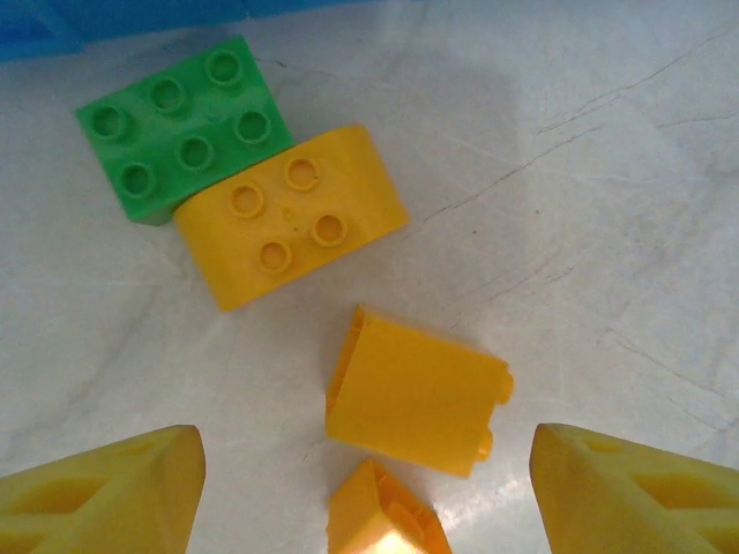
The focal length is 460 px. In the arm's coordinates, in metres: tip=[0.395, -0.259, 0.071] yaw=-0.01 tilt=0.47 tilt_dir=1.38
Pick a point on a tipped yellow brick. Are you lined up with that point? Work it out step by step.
Tipped yellow brick: at (416, 398)
Where the gripper would land: (359, 422)
Error right in the picture ≈ 0.014 m
Error up in the picture ≈ 0.005 m
Picture right, in the arm's axes = (cos(yaw), sin(yaw)) = (cos(-0.01), sin(-0.01)) = (1.000, -0.010)
Picture up, in the arm's axes = (-sin(yaw), cos(yaw)) = (0.010, 1.000)
Move = error right · picture right + error up · picture up = 0.014 · (1.000, -0.010) + 0.005 · (0.010, 1.000) = (0.014, 0.005) m
Target = tip + move = (0.395, -0.259) + (0.014, 0.005) = (0.409, -0.254) m
Distance to move = √(0.014² + 0.005²) = 0.015 m
Lined up (within 0.02 m)? 0.015 < 0.02, so yes
